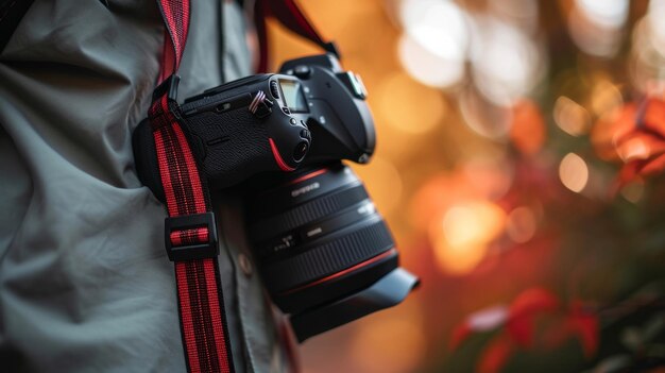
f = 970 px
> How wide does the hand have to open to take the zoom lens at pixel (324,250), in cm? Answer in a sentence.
Edge to edge, the zoom lens at pixel (324,250) spans 8.8 centimeters.
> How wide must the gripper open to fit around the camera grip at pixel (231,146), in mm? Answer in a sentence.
From the image, the width of the camera grip at pixel (231,146) is estimated at 51 millimeters.
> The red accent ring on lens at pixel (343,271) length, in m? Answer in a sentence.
The object referred to as the red accent ring on lens at pixel (343,271) is roughly 0.083 meters long.
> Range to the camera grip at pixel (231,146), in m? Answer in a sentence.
The distance between the lens and the camera grip at pixel (231,146) is 0.598 meters.
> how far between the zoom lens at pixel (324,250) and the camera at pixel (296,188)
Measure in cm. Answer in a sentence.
The zoom lens at pixel (324,250) and the camera at pixel (296,188) are 4.5 centimeters apart.
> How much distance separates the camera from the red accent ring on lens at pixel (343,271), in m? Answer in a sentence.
From where the picture was taken, the red accent ring on lens at pixel (343,271) is about 0.631 meters away.
